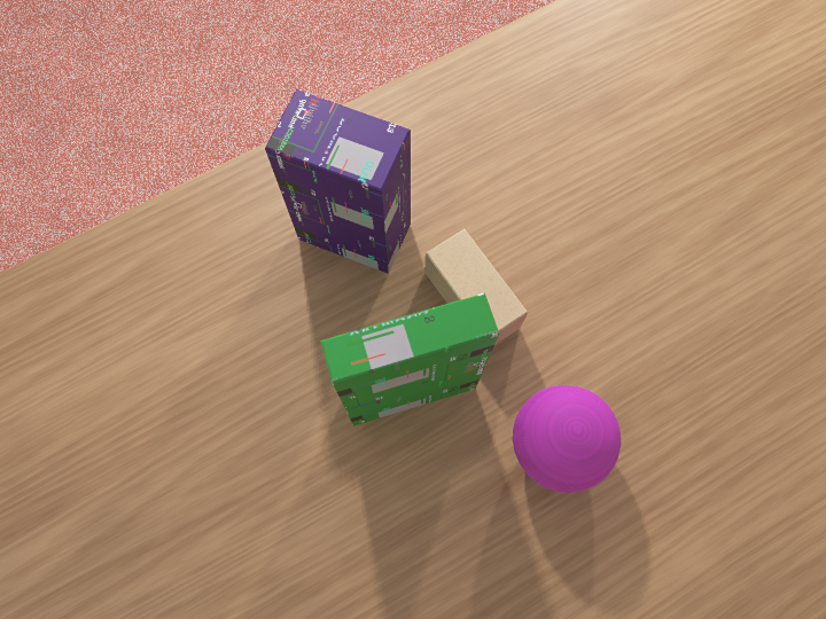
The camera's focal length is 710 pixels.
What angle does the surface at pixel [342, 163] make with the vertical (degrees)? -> 90°
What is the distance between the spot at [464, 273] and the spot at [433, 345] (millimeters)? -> 111 millimeters
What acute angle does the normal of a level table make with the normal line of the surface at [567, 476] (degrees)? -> 52°
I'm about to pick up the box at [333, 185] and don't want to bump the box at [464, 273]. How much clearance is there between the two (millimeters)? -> 20 millimeters
